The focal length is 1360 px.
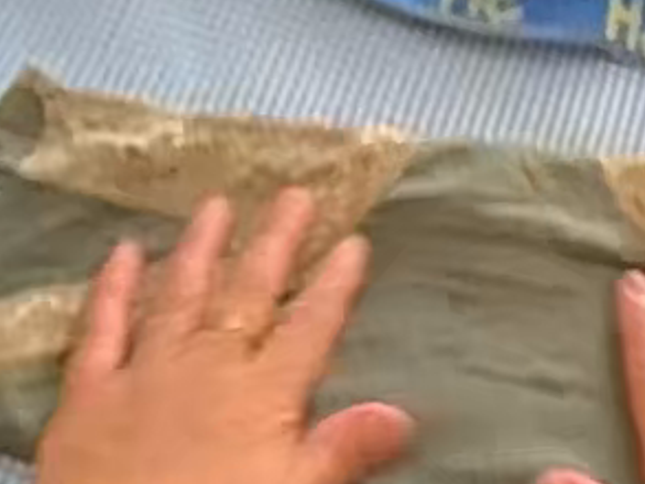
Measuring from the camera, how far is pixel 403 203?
48.5 centimetres

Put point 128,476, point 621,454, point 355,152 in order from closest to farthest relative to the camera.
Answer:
point 128,476, point 621,454, point 355,152

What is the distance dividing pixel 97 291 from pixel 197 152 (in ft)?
0.203

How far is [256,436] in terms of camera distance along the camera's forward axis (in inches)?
16.65

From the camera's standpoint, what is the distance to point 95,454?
41.4 cm

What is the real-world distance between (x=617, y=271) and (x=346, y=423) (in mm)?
117

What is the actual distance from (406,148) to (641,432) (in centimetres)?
13.2

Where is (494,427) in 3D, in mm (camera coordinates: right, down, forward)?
(58, 62, 453)

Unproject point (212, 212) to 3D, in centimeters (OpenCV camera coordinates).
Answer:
(-3.9, -1.1, 48.7)

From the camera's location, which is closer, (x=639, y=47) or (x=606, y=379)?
(x=606, y=379)

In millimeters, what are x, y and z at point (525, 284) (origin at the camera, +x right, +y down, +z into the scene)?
(72, 15, 476)

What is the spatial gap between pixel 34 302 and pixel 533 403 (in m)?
0.171

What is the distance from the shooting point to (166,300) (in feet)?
1.514

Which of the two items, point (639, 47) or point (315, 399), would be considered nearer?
point (315, 399)

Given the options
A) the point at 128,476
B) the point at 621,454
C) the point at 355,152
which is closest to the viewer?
the point at 128,476

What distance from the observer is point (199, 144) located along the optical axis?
0.491m

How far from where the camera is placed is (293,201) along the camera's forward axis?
0.488m

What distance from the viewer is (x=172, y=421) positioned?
1.375 feet

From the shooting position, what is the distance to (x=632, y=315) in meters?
0.469

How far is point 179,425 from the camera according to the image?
1.374 ft

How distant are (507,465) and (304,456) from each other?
0.066 meters

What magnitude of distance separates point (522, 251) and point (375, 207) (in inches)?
2.17

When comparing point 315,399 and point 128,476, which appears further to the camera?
point 315,399
